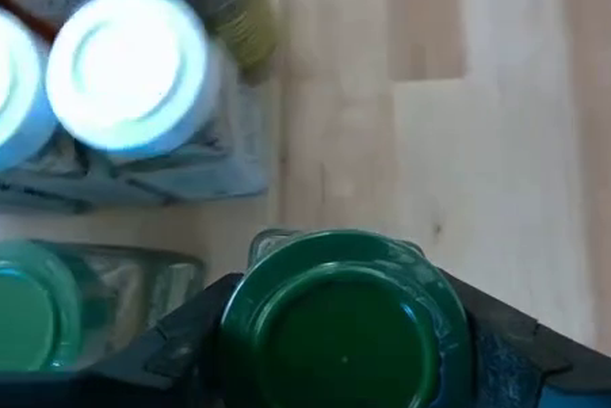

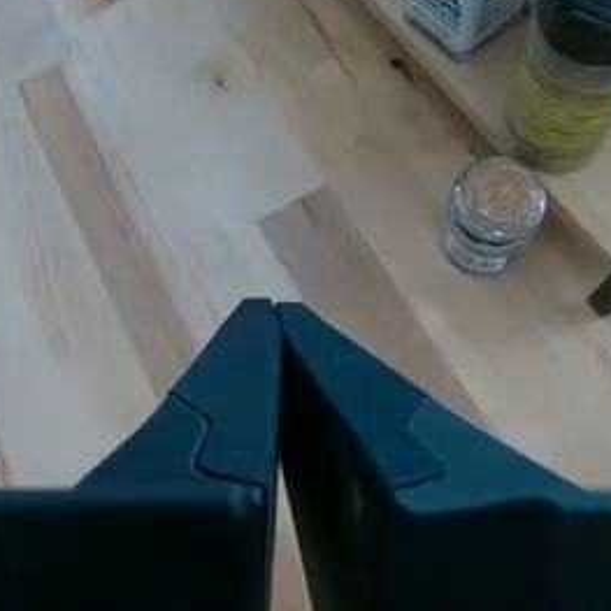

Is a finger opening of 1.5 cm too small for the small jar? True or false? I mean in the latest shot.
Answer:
true
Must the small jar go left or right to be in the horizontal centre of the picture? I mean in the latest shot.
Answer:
left
